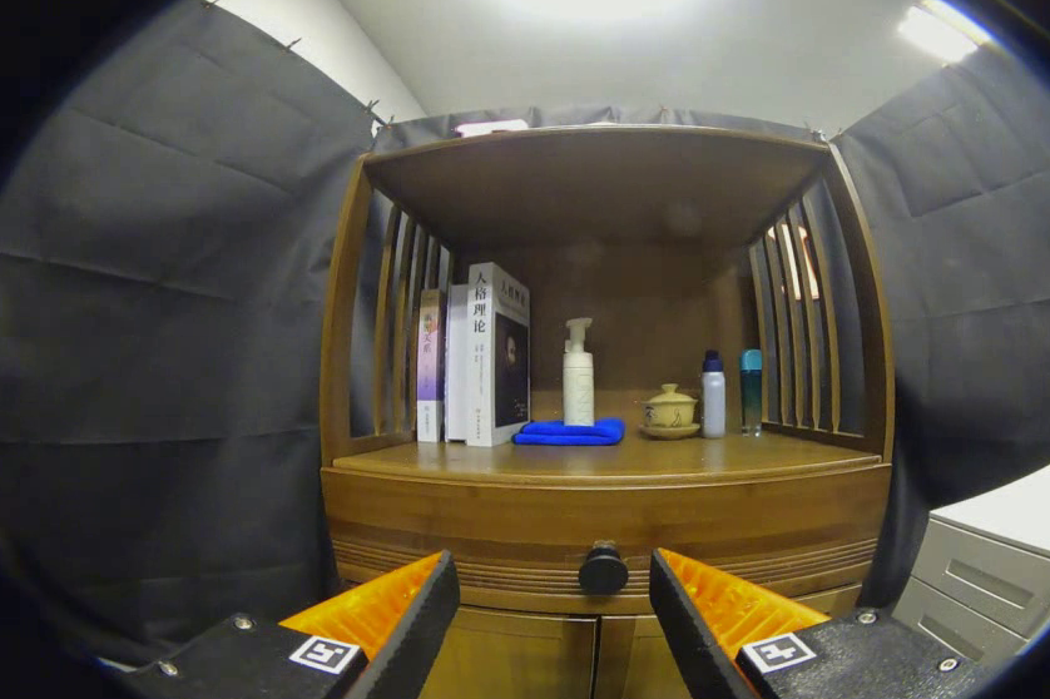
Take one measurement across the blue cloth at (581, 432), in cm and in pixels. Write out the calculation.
True size ≈ 13.4 cm
Opposite edges: (519, 432), (624, 432)
Size in pixels = 624 - 519 = 105 px
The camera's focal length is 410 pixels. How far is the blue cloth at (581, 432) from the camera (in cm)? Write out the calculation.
Distance = focal length · true size / size in pixels = 410 · 13.4 / 105 = 52.3 cm
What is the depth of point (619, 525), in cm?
29.8
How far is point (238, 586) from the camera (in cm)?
61.3
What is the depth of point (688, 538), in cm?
29.0
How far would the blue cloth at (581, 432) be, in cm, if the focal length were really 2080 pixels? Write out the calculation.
Distance = focal length · true size / size in pixels = 2080 · 13.4 / 105 = 265.4 cm
